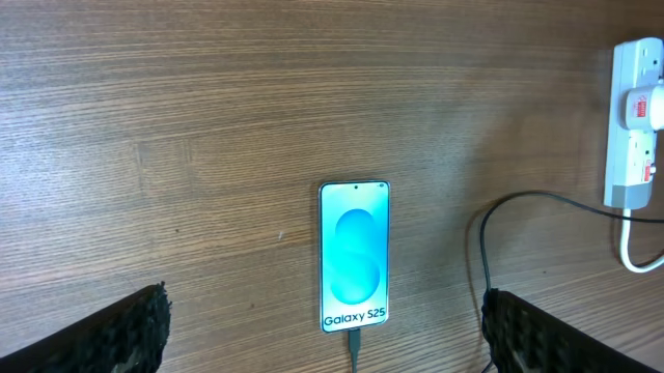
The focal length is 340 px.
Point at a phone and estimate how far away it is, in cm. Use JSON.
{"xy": [354, 201], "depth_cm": 31.2}
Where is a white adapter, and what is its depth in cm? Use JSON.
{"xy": [637, 89], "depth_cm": 38.3}
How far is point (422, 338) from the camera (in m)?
0.369
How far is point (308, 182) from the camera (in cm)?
30.5
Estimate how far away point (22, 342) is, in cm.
24.9
